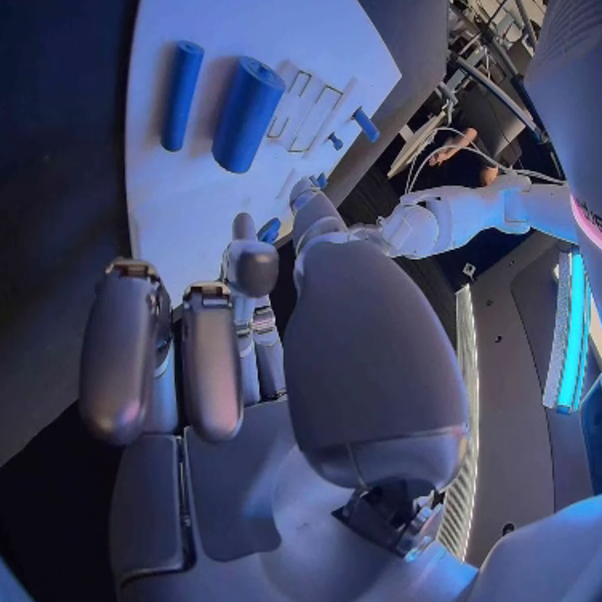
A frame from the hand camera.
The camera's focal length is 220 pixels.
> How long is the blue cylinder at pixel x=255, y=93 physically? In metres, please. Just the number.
0.064
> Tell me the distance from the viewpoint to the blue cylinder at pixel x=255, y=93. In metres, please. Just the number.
0.110
